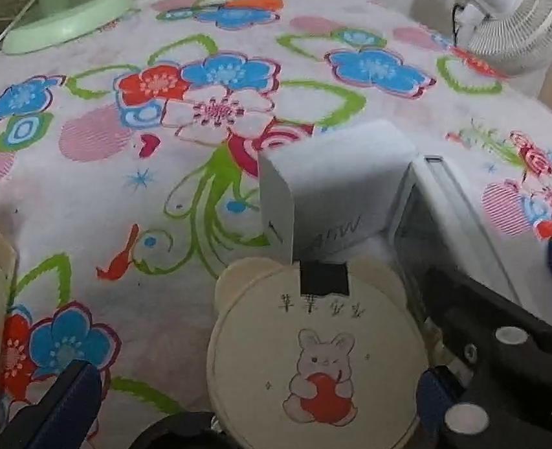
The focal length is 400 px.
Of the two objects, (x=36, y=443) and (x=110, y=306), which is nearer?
(x=36, y=443)

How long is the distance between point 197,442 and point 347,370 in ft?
0.170

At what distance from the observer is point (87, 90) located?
10.50 inches

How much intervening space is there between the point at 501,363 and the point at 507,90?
0.294 metres

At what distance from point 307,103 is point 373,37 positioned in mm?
145

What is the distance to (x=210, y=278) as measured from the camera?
15.6cm

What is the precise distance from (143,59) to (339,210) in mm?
240

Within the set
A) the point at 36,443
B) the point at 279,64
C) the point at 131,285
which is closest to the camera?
the point at 36,443

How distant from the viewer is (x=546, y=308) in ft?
0.475

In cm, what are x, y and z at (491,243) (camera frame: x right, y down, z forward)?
(7.1, 0.5, 11.7)

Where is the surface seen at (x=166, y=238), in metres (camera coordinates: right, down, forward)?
(-0.048, 0.006, 0.170)

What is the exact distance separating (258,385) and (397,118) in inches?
7.35

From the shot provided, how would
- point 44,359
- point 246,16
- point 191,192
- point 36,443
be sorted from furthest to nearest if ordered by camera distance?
point 246,16
point 191,192
point 44,359
point 36,443

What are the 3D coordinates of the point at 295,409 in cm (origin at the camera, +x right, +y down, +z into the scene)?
(0.6, 5.4, 10.8)

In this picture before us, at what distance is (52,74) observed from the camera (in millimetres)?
298

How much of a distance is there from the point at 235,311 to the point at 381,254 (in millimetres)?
71

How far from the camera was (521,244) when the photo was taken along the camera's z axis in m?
0.168

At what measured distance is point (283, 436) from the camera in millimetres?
103

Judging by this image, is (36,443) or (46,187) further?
(46,187)

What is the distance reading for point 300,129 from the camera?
223 mm

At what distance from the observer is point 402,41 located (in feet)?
1.071

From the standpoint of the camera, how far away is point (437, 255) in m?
0.125

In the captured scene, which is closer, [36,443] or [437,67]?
[36,443]
